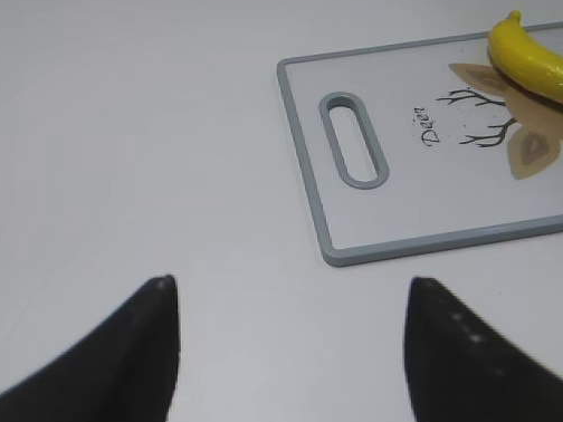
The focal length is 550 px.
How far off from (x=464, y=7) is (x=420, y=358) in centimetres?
53.0

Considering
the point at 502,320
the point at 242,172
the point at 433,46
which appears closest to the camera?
the point at 502,320

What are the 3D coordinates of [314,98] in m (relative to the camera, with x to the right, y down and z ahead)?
(0.029, -0.097, 0.471)

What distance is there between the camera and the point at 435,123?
44.9 centimetres

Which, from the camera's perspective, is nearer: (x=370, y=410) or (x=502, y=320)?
(x=370, y=410)

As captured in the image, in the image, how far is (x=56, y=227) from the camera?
0.402 m

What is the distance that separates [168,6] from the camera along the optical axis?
0.568 metres

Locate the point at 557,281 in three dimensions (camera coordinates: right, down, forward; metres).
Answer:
(0.181, 0.046, 0.368)

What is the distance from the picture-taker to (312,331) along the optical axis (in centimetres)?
35.2

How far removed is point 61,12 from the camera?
563 millimetres

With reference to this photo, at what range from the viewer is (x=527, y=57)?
0.453 metres

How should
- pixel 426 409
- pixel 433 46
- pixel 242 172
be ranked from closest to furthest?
pixel 426 409 < pixel 242 172 < pixel 433 46

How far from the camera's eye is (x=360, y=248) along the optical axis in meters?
0.378

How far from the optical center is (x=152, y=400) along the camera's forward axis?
105 mm

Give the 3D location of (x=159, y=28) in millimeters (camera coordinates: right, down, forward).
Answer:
(-124, -184, 544)

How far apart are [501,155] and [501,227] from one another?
0.227 ft

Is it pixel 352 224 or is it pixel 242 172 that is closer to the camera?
pixel 352 224

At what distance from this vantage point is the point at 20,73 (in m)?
0.506

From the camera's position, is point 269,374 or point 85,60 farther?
point 85,60

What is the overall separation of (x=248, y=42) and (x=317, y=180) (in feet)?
0.620

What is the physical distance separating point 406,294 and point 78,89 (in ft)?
1.100

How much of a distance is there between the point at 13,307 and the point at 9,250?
4.7 cm

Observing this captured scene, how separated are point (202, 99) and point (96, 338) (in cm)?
40.7
